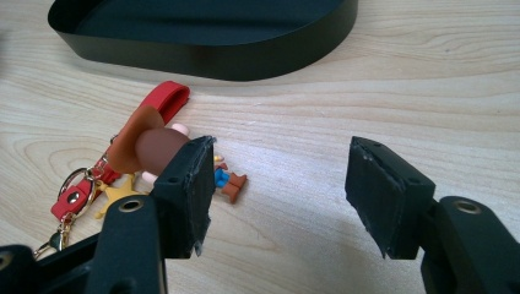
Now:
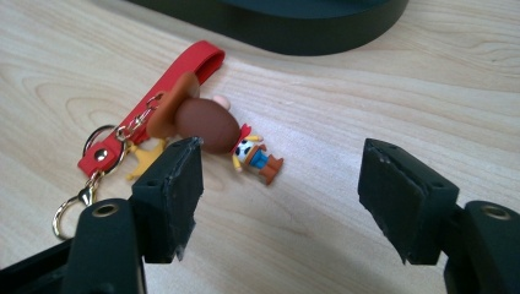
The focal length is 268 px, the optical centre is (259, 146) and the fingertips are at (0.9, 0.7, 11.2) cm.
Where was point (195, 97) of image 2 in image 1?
[155, 128]
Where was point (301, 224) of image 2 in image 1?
[268, 239]
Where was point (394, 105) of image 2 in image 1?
[354, 108]
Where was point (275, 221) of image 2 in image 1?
[242, 239]
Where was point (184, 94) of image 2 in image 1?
[142, 126]
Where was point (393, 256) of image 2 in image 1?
[370, 260]
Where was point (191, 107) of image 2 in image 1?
[149, 136]
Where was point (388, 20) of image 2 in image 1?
[339, 33]
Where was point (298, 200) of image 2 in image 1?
[265, 214]
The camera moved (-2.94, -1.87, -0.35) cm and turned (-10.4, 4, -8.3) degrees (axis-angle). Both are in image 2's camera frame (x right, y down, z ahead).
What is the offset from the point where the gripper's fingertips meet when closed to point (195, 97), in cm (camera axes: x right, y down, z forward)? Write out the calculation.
Match in image 1: (155, 128)
Lens distortion: small
Corrected for the turn = (155, 128) rotated by (10.4, -4, 8.3) degrees = (136, 59)
Parallax in x = 136 - 195 = -59 px
Pixels from centre = 136 - 259 = -123 px
Depth = (focal length * move right - pixels from centre * move ahead) / parallax = (268 * (-2.94) - (-123) * (-0.35)) / (-59) = (-787.92 - 43.05) / (-59) = -830.97 / (-59) = 14.1 cm
Right of the camera = (x - centre x) * depth / focal length = (195 - 259) * 14.1 / 268 = -3.4 cm
Down from the camera = (y - centre y) * depth / focal length = (97 - 146) * 14.1 / 268 = -2.6 cm
From the fingertips = (right, down, depth) - fingertips = (-3.4, -2.6, 14.1) - (0.9, 0.7, 11.2) = (-4.3, -3.3, 2.9) cm
Between the fingers? no
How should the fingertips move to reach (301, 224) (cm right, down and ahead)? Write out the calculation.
Match in image 1: (268, 239)
Lens distortion: small
Corrected for the turn = (268, 239) rotated by (10.4, -4, 8.3) degrees = (240, 186)
Parallax in x = 240 - 301 = -61 px
Pixels from centre = 240 - 259 = -19 px
Depth = (focal length * move right - pixels from centre * move ahead) / parallax = (268 * (-2.94) - (-19) * (-0.35)) / (-61) = (-787.92 - 6.65) / (-61) = -794.57 / (-61) = 13.0 cm
Right of the camera = (x - centre x) * depth / focal length = (301 - 259) * 13.0 / 268 = 2.0 cm
Down from the camera = (y - centre y) * depth / focal length = (224 - 146) * 13.0 / 268 = 3.8 cm
From the fingertips = (right, down, depth) - fingertips = (2.0, 3.8, 13.0) - (0.9, 0.7, 11.2) = (1.1, 3.1, 1.8) cm
Between the fingers? no
